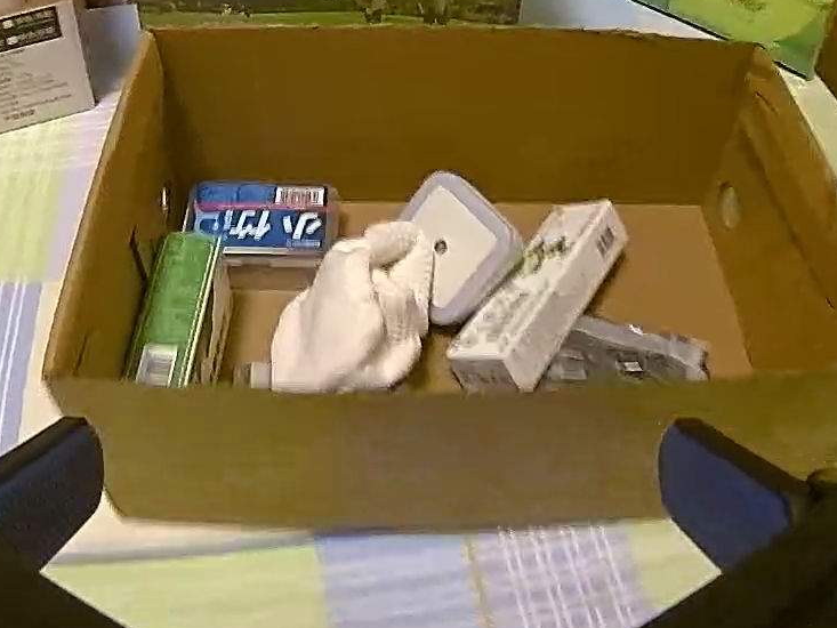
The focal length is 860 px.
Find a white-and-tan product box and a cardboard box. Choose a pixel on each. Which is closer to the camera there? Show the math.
White-and-tan product box: pixel (509, 340), depth ≈ 39.8 cm
Cardboard box: pixel (745, 252), depth ≈ 45.2 cm
Compare the depths: 39.8 < 45.2
Answer: white-and-tan product box
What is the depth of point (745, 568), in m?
0.074
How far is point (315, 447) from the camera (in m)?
0.305
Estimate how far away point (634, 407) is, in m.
0.290
